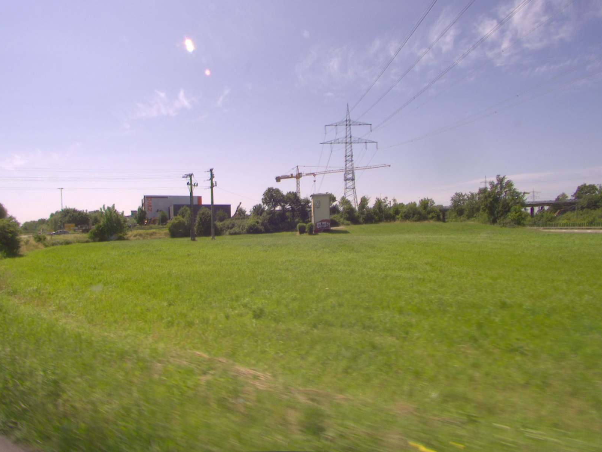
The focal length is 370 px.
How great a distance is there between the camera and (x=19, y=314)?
6.95 meters

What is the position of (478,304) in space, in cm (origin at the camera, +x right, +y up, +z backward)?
(541, -229, -1153)

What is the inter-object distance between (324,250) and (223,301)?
22.1 metres

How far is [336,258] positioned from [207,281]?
1297 centimetres

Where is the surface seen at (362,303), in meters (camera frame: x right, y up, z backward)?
(1.91, -2.36, -11.74)

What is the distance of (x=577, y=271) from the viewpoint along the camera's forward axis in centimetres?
1909

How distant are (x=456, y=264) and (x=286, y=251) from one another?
16.7 meters

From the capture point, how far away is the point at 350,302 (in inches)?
475

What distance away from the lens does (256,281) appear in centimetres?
1752

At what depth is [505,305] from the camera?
1152 centimetres

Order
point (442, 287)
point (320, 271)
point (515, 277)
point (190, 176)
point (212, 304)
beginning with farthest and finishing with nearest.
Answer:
point (190, 176)
point (320, 271)
point (515, 277)
point (442, 287)
point (212, 304)

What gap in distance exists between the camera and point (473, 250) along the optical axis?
32698mm

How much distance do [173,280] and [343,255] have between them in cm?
1551

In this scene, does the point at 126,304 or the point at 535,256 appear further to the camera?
the point at 535,256

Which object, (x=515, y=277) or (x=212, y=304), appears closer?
(x=212, y=304)

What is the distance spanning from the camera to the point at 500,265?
22532mm

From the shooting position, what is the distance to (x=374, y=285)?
50.4 feet

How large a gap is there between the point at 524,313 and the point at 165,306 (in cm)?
1106

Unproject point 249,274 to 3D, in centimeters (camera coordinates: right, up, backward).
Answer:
(-276, -248, -1952)

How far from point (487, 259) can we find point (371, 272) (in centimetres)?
1200

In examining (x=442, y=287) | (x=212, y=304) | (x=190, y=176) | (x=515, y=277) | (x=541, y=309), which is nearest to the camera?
(x=541, y=309)

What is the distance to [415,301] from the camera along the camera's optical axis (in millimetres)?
12188

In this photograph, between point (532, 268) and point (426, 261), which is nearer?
point (532, 268)
